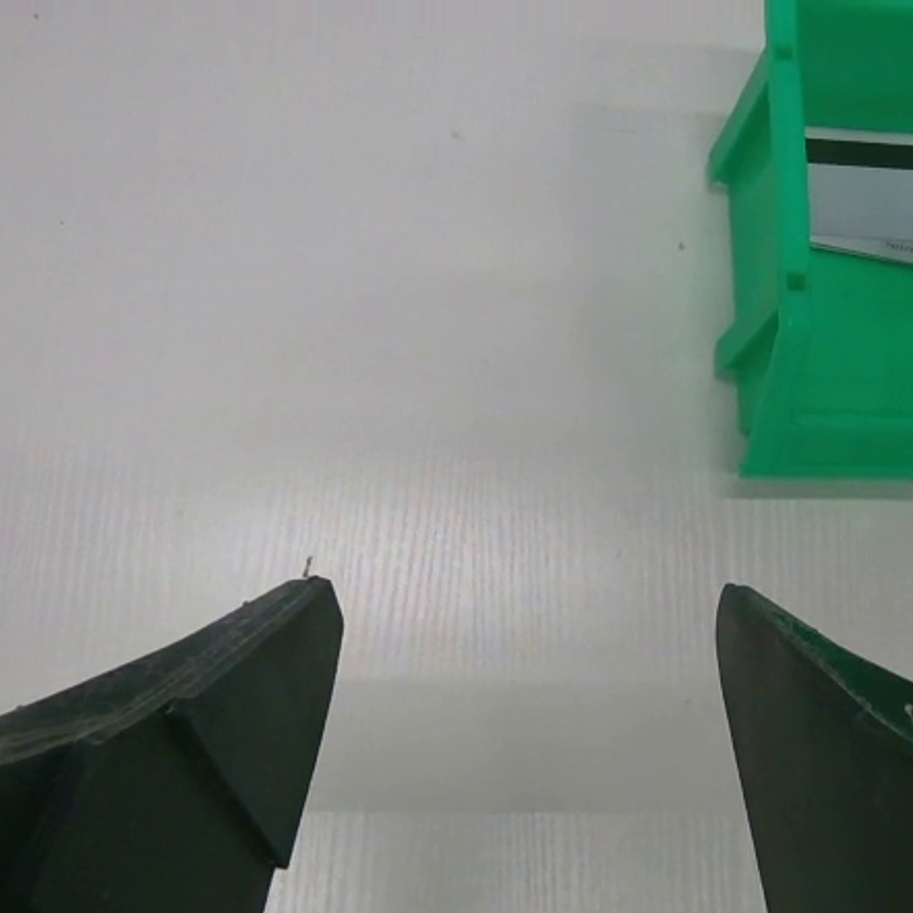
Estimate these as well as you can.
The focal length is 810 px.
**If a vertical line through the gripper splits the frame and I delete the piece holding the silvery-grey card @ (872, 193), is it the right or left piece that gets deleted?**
right

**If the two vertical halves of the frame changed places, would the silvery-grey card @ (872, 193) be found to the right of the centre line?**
no

